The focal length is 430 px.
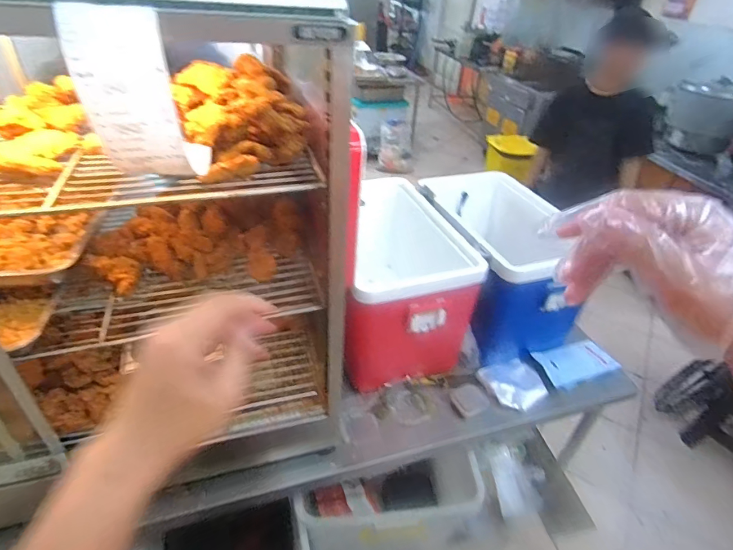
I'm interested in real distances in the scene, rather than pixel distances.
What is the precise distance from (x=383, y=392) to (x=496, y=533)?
704 millimetres

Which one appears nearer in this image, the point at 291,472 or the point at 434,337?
the point at 291,472

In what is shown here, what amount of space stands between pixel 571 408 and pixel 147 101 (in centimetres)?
113.0

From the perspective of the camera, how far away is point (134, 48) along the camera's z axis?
389mm

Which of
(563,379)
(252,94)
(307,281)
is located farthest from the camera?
(563,379)

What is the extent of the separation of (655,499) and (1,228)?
89.08 inches

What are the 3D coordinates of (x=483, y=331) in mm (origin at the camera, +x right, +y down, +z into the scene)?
(329, 158, 1196)

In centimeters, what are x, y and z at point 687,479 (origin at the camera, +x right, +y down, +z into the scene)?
(133.1, 84.5, 174.3)

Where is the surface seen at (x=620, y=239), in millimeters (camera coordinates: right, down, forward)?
(160, -22, 266)

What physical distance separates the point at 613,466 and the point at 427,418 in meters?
1.27

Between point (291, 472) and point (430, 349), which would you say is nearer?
point (291, 472)

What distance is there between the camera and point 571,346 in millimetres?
1170

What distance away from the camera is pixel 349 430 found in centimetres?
98.4

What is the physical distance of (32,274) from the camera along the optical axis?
0.67 meters

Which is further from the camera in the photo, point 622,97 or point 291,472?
point 622,97

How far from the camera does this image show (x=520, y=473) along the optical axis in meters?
1.42

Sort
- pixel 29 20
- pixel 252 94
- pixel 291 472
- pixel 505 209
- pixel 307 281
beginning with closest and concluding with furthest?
1. pixel 29 20
2. pixel 252 94
3. pixel 307 281
4. pixel 291 472
5. pixel 505 209

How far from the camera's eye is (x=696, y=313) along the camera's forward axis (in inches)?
10.34

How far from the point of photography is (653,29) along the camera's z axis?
1567 mm

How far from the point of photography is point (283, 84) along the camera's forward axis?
2.600ft

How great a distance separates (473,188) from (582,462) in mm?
1309

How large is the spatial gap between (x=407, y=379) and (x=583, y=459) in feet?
4.02

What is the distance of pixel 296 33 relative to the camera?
17.66 inches
